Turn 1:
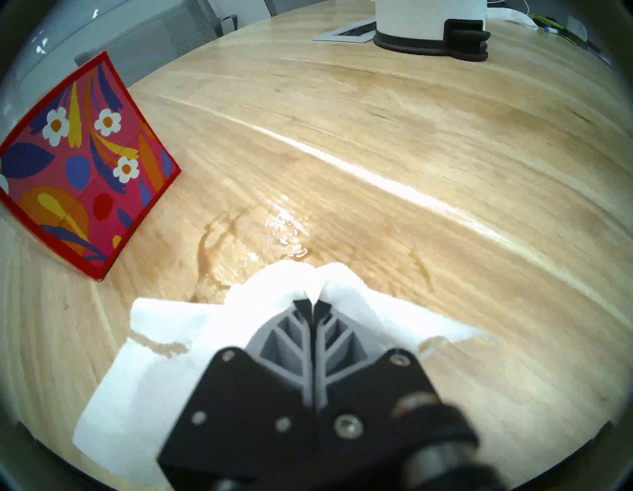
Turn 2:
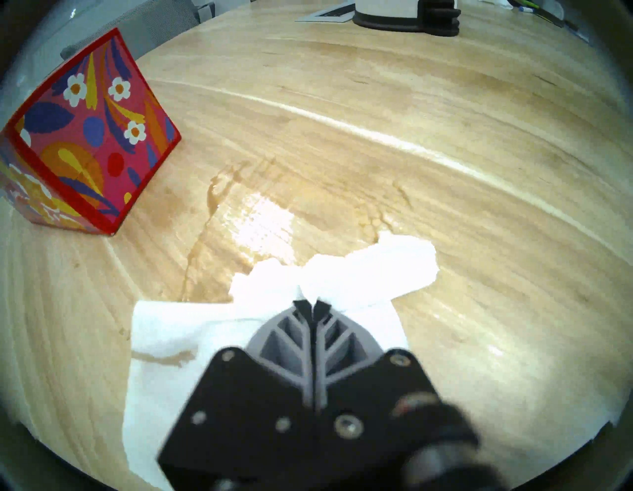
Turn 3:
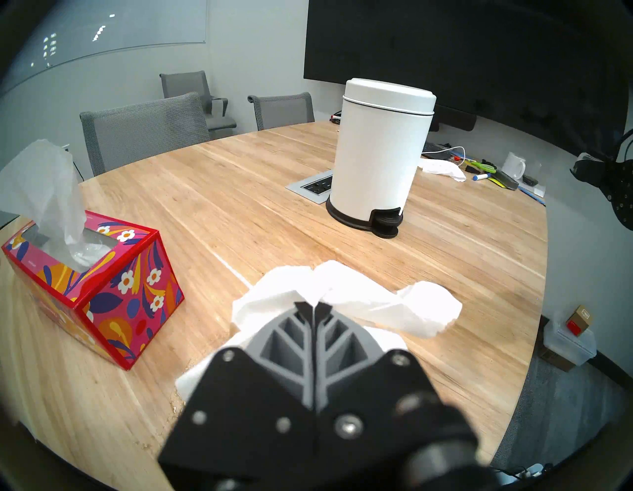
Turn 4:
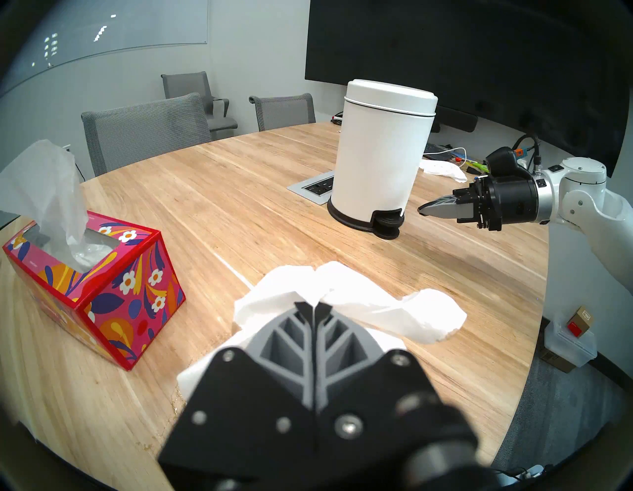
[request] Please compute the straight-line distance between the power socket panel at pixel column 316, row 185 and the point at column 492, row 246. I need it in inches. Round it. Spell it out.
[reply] Eighteen inches.
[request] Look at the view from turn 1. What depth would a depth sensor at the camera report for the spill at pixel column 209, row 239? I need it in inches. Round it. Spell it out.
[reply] Six inches.
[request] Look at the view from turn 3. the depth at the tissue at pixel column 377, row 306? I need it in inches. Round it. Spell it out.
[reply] Four inches.
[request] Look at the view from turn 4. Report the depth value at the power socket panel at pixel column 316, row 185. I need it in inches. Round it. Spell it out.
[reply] Twenty-six inches.
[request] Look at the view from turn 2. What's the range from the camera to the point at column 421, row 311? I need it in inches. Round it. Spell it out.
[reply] Four inches.
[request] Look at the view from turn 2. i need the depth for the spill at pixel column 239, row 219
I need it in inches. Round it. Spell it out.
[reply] Six inches.
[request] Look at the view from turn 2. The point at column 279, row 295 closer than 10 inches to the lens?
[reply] Yes.
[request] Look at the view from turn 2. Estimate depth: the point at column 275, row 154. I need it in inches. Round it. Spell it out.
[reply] Seven inches.
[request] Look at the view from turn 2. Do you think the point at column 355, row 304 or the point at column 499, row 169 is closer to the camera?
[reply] The point at column 355, row 304.
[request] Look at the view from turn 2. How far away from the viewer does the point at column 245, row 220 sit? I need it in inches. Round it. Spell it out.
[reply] Six inches.
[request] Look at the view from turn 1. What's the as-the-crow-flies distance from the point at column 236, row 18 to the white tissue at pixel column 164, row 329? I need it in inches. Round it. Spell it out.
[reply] One hundred inches.
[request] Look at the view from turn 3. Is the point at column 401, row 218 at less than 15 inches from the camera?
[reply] No.
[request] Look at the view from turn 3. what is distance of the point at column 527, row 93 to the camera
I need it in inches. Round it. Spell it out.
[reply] Twenty-nine inches.
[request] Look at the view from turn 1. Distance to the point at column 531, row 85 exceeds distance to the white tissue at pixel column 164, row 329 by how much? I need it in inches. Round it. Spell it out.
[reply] Three inches.
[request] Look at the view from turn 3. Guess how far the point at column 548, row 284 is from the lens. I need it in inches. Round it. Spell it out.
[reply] Forty-three inches.
